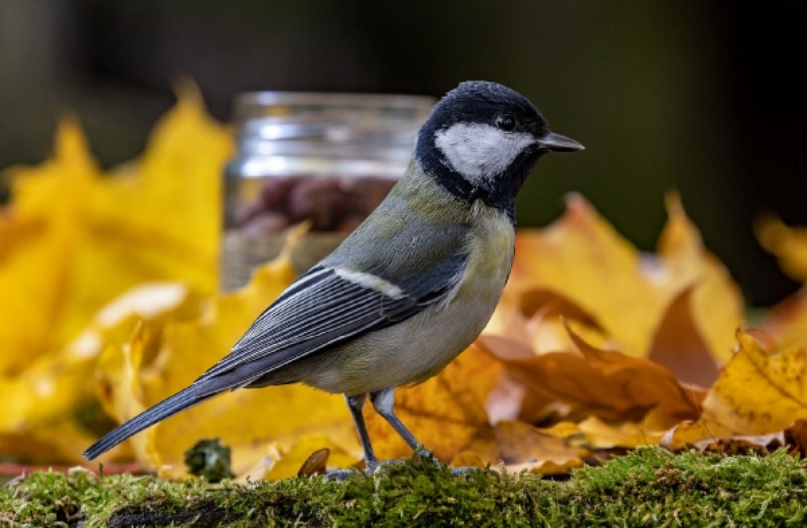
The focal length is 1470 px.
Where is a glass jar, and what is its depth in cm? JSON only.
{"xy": [311, 169], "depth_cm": 48.8}
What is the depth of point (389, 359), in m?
0.332
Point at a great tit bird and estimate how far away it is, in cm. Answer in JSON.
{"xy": [396, 270], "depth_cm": 34.3}
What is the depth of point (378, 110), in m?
0.516
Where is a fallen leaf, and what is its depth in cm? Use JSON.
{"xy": [226, 409], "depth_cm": 38.0}
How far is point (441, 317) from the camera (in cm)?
33.4
